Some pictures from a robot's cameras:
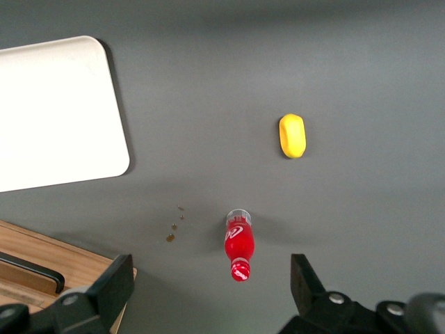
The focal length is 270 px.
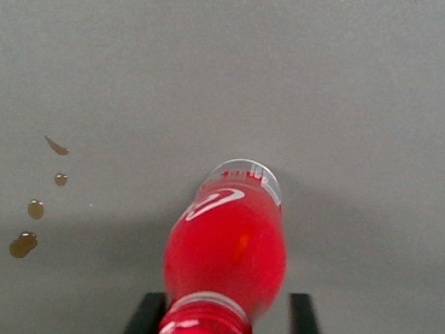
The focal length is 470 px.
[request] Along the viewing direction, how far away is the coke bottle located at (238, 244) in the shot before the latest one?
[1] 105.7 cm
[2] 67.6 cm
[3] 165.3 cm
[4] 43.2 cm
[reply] 4
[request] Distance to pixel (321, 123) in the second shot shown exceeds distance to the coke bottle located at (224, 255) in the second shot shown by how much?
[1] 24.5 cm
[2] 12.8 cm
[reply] 2
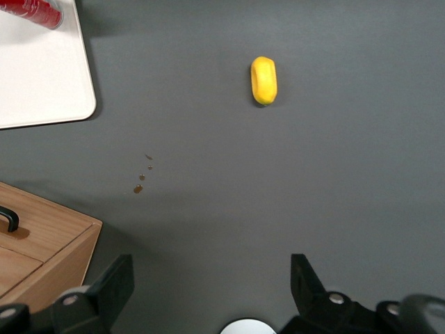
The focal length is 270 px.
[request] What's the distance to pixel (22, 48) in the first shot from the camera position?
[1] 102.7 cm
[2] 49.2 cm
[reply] 2
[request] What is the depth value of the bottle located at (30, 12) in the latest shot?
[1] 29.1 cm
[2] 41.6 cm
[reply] 2
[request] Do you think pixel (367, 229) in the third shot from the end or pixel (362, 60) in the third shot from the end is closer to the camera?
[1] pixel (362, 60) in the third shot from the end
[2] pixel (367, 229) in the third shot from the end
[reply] 1
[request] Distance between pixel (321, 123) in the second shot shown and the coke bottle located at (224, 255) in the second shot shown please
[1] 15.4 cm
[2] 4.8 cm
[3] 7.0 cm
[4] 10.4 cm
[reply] 1
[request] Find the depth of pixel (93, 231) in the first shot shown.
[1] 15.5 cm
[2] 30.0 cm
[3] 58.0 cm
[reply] 3
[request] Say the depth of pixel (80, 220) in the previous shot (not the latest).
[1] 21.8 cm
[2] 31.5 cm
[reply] 2
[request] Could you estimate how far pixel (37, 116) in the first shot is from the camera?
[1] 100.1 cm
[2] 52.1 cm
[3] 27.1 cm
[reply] 2
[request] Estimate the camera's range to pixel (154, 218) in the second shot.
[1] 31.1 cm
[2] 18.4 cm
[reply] 1
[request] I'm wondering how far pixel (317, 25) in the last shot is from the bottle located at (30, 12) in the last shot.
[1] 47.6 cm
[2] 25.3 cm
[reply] 1
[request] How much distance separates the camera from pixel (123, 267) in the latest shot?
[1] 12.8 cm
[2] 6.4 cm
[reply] 1
